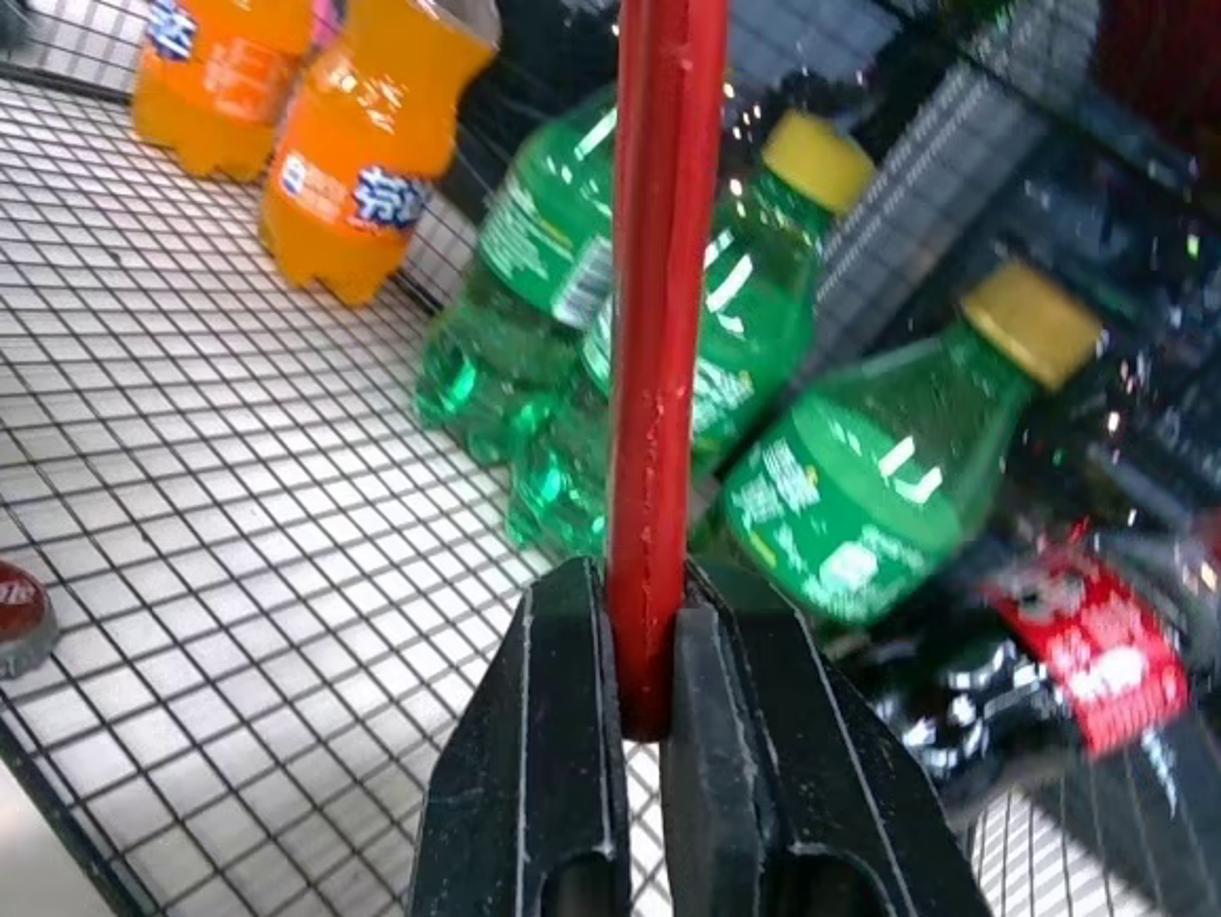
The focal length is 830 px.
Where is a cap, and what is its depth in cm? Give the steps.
Position in the image: (1038, 326)
Edges: (985, 280), (1084, 363)
Apparent size = √((1084 − 985)² + (363 − 280)²) = 129 px
True size ≈ 3.1 cm
Depth = focal length × true size ÷ apparent size = 830 × 3.1 ÷ 129 = 19.9 cm
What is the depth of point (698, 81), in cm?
6.9
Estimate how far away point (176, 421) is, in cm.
24.6
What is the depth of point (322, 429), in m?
0.287
